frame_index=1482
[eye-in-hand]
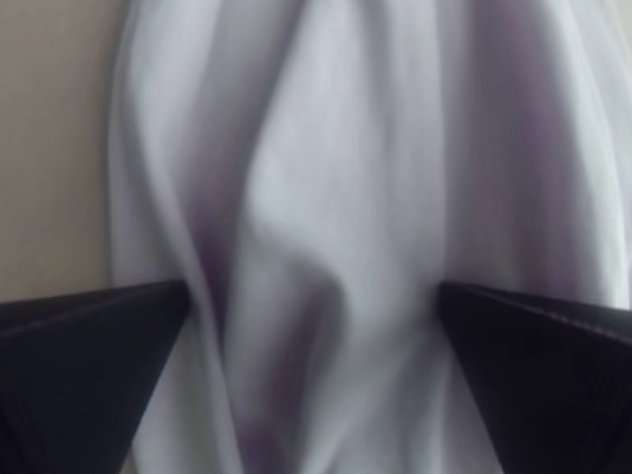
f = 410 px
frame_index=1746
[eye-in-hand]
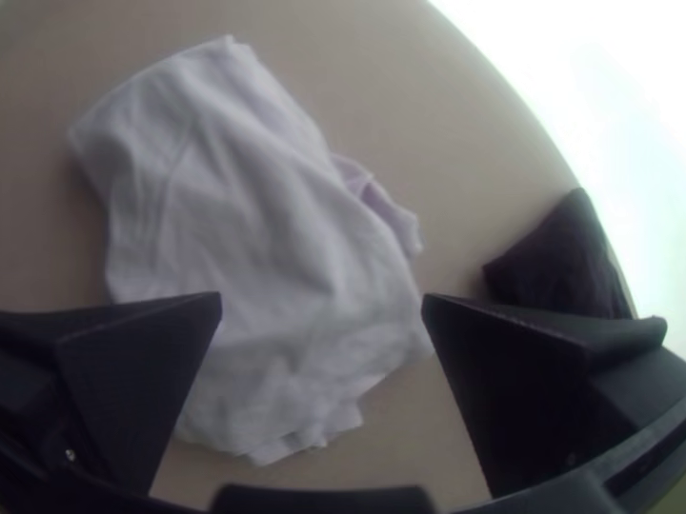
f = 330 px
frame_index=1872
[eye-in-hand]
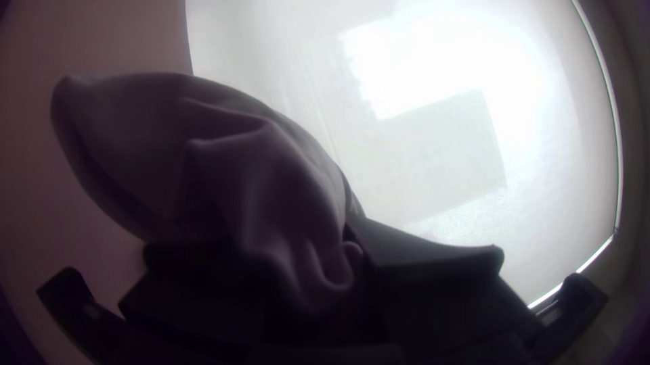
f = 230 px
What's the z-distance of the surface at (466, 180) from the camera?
45.1 centimeters from the camera.
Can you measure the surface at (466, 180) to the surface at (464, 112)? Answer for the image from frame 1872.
Roughly 15.2 centimeters.
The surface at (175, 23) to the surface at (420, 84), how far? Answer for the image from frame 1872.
Somewhere around 56.2 centimeters.
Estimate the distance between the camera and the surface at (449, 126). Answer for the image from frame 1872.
The camera is 45.0 centimeters from the surface at (449, 126).
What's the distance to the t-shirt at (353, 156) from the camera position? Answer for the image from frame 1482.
9.6 centimeters or so.
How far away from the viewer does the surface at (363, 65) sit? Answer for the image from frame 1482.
About 9.6 centimeters from the camera.
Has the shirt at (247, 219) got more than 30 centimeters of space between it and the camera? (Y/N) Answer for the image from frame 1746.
N
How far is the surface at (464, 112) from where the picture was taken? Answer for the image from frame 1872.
It's 44.0 centimeters away.
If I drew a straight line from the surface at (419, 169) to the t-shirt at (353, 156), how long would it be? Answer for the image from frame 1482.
About 1.8 centimeters apart.
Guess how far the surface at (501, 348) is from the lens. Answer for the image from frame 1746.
Approximately 6.7 centimeters.
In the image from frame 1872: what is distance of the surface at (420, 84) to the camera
Roughly 45.5 centimeters.
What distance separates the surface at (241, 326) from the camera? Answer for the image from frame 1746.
Roughly 16.7 centimeters from the viewpoint.
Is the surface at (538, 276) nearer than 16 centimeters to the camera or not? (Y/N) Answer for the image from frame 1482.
Y
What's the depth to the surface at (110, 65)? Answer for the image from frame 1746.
I'd estimate 23.2 centimeters.
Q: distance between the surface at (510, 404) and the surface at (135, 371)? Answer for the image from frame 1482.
The distance is about 7.8 centimeters.
